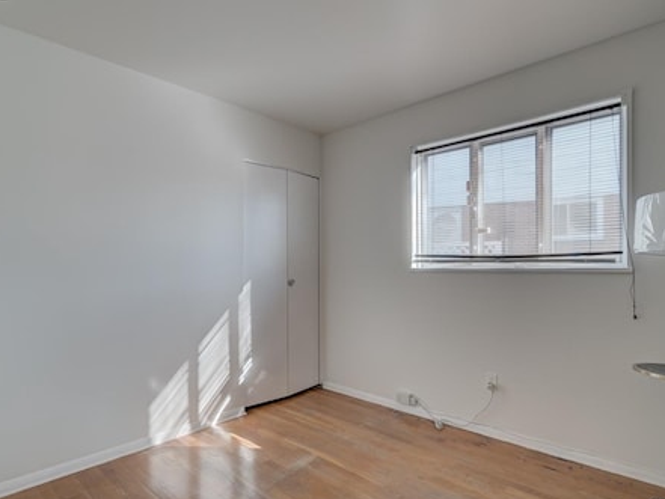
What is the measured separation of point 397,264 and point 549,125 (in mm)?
1528

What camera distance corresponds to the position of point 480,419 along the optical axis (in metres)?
2.94

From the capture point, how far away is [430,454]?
2615mm

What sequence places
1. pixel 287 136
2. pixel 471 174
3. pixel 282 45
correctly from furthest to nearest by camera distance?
1. pixel 287 136
2. pixel 471 174
3. pixel 282 45

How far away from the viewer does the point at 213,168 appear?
10.4ft

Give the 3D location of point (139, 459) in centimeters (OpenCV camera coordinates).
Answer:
(-127, 138, 249)

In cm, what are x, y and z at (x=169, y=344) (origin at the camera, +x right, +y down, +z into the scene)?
(-120, 70, 282)

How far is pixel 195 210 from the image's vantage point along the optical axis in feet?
9.94

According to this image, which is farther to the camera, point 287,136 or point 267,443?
point 287,136

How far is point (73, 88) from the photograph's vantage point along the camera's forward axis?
2.43 metres

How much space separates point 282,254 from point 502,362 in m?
2.07

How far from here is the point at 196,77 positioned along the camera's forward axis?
2.86 metres

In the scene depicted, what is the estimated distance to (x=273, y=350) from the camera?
3.59 m

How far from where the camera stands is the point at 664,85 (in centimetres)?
233

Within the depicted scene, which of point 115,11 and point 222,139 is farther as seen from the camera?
point 222,139

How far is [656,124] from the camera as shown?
92.2 inches

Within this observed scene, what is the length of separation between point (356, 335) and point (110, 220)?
2.34 meters

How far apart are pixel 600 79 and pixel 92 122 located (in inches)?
126

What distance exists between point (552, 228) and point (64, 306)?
3.18 meters

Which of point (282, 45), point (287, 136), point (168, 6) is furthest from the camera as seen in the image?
point (287, 136)

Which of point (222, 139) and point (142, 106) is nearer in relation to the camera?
point (142, 106)

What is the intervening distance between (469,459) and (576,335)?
41.8 inches

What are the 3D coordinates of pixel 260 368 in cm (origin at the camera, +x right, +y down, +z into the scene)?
(-66, 108, 347)
